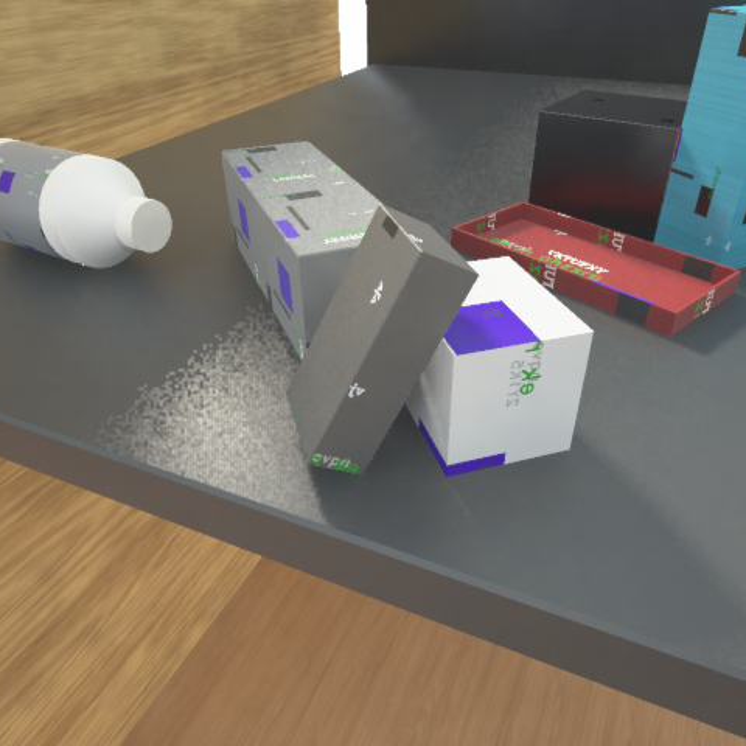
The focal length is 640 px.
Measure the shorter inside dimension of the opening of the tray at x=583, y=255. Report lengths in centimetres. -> 6.9 cm
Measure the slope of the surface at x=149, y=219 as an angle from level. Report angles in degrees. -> 90°
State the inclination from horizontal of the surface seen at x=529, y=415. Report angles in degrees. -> 90°
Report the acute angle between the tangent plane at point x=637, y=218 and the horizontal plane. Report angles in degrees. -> 90°
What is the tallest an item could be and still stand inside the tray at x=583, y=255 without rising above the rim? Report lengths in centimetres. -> 1.1 cm
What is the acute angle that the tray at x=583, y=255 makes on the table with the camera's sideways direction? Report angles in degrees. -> 49°
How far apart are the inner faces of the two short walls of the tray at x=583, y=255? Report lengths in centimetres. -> 15.1 cm
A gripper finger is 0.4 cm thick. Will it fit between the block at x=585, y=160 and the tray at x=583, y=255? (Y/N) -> Y
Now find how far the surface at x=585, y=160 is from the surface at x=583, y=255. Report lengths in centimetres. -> 6.9 cm
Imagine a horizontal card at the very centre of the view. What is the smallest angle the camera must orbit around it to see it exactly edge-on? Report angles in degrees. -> 34°
